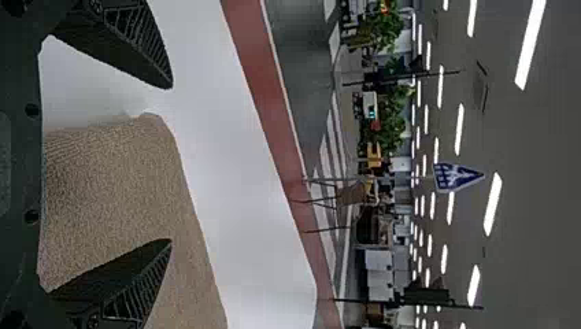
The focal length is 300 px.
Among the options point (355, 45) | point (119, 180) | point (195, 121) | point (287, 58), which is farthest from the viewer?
point (355, 45)

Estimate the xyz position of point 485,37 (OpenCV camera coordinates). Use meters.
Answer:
(3.042, -1.962, 4.582)

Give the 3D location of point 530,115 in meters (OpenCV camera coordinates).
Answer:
(2.780, -0.550, 3.398)

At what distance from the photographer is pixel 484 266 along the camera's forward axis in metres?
4.85

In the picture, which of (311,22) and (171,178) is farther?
(311,22)

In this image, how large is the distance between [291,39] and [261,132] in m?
3.34

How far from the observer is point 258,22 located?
2.70 meters

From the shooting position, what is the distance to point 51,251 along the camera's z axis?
7.26 inches

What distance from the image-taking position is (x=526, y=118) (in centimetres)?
348.5

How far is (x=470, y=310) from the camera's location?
5.46 metres

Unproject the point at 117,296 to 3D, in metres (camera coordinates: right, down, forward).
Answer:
(-0.075, 0.058, 0.127)

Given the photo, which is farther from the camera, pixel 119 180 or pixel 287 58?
pixel 287 58

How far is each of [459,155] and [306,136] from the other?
3.87 meters

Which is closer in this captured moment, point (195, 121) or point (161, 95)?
point (161, 95)

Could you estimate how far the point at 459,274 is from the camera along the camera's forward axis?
6122 millimetres

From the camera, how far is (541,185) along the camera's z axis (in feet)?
10.62

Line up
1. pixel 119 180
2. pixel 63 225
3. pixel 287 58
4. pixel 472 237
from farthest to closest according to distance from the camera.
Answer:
1. pixel 472 237
2. pixel 287 58
3. pixel 119 180
4. pixel 63 225

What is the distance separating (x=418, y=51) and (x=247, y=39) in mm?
7565

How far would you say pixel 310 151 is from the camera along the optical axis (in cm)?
404.4

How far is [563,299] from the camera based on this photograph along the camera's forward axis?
2965 mm

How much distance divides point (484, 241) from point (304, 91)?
3.85 m

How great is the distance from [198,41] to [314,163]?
387.1 cm

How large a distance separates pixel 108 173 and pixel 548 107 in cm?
405.9
